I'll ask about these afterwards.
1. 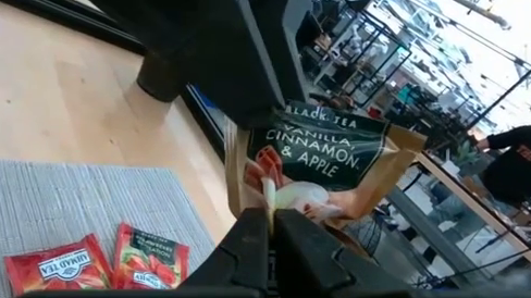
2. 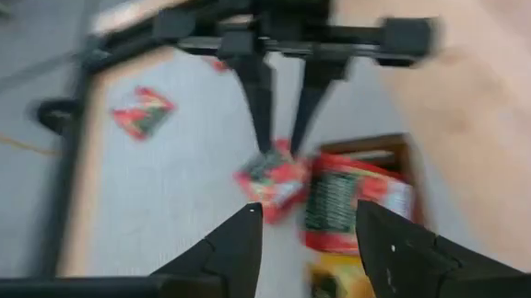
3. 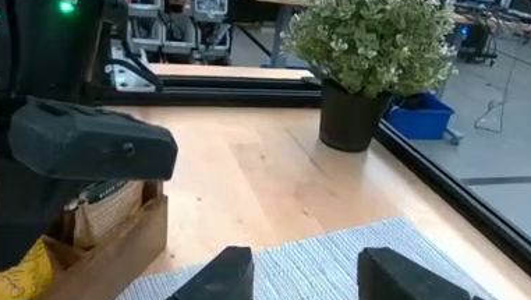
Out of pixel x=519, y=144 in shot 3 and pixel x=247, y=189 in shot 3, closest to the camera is pixel x=247, y=189 in shot 3.
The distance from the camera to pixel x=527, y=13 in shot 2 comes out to 0.30 metres.
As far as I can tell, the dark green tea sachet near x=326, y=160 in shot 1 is 0.12 metres from the camera.
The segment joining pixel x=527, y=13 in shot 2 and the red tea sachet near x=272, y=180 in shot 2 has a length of 0.32 metres.
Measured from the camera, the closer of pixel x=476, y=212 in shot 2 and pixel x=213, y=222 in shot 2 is pixel x=476, y=212 in shot 2.
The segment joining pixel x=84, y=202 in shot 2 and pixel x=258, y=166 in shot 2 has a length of 0.23 metres.
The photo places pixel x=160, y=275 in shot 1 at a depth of 0.27 metres.
